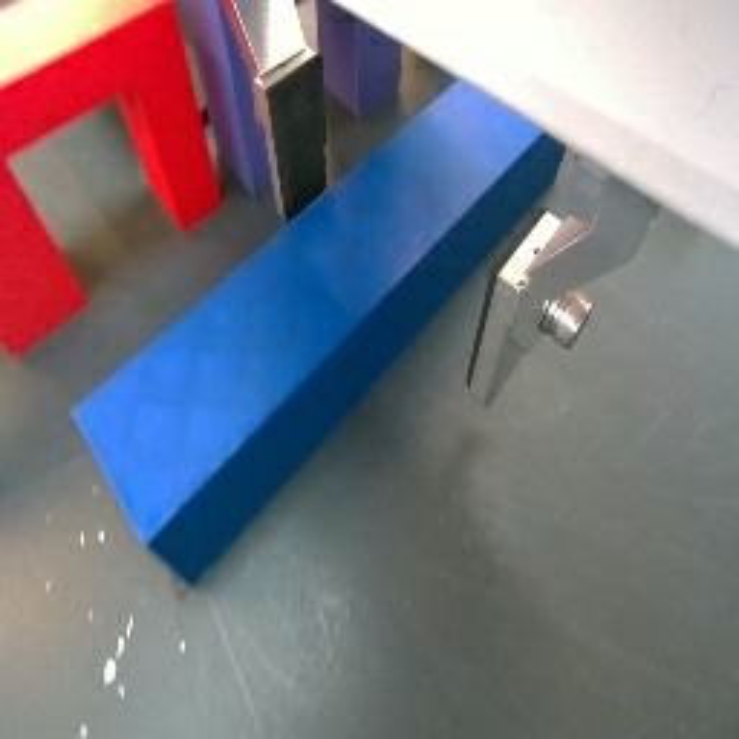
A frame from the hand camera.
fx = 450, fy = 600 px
The bar @ (x=318, y=350) and the point at (x=541, y=434) sit about 3.3 inches from each other.
Along the camera's viewing axis, the bar @ (x=318, y=350) is 4.9 inches out.
In camera coordinates, the point at (x=633, y=275) has a depth of 7.3 inches.
In this image, the depth of the point at (x=624, y=512) is roughly 5.7 inches.
The actual distance between the point at (x=469, y=500) and the point at (x=137, y=636) is close to 4.1 inches.
From where the picture was taken, the point at (x=688, y=405) is about 6.4 inches away.
The 3D distance between the point at (x=633, y=275) and the point at (x=688, y=405) comes to 1.8 inches.
From the viewpoint of this photo, the point at (x=541, y=434) is 6.2 inches away.
